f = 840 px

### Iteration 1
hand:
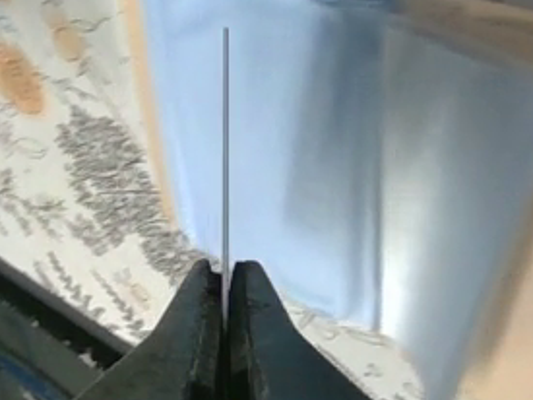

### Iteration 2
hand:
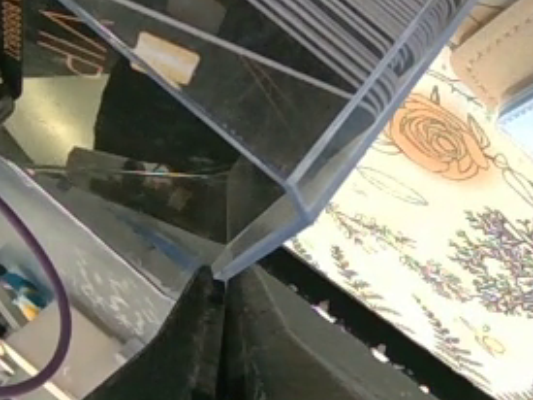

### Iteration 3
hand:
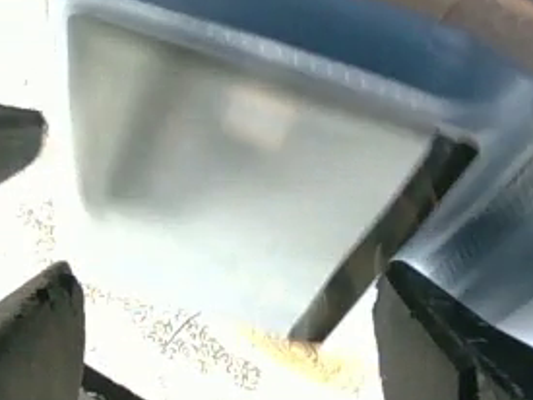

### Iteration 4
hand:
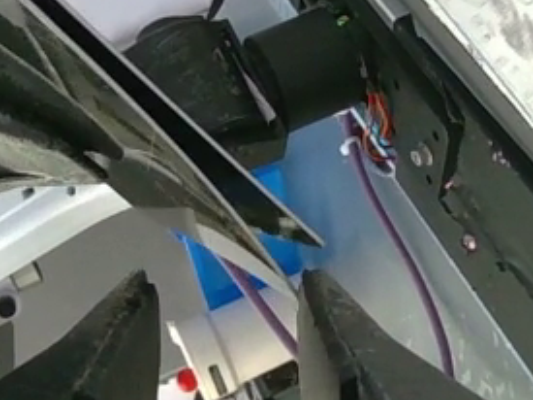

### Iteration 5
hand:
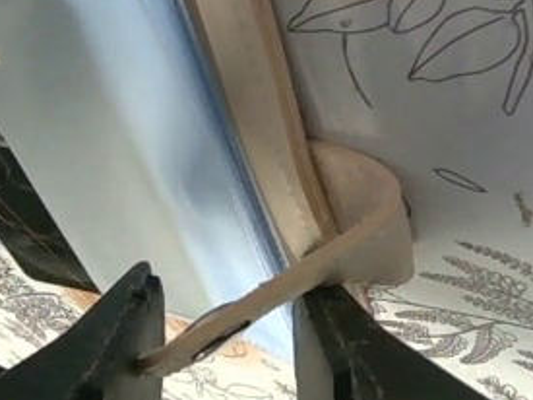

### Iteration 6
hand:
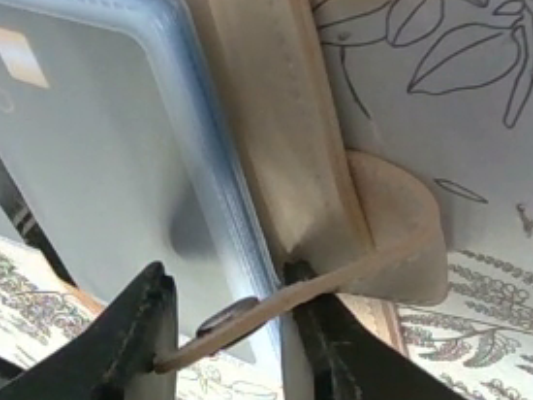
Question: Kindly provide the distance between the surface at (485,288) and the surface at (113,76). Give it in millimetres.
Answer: 64

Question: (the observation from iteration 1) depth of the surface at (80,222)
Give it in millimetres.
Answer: 317

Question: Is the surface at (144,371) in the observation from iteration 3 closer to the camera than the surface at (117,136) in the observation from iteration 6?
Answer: Nope

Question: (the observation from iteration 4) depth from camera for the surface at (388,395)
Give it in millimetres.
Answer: 88

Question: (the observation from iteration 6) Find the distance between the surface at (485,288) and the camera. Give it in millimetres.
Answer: 129

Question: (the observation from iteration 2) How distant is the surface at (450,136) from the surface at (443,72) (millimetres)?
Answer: 20

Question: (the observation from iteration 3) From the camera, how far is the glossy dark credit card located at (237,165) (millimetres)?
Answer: 123

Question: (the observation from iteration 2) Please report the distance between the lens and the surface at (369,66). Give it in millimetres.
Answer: 108

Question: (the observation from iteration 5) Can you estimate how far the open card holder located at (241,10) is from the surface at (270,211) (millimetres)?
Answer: 38

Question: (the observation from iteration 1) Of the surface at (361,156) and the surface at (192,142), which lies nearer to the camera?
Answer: surface at (361,156)

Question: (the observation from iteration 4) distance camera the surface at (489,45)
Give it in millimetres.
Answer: 375

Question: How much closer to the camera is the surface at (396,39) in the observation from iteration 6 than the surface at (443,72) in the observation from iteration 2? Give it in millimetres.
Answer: 71

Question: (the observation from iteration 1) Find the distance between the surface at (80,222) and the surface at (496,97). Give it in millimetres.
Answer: 193

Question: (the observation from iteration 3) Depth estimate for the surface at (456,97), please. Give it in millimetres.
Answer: 108

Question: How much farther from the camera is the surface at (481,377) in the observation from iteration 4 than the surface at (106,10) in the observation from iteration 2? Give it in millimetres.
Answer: 434

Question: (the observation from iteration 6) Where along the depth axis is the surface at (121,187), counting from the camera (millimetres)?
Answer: 144

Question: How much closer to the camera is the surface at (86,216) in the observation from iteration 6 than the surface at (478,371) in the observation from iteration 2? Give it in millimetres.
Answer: 117

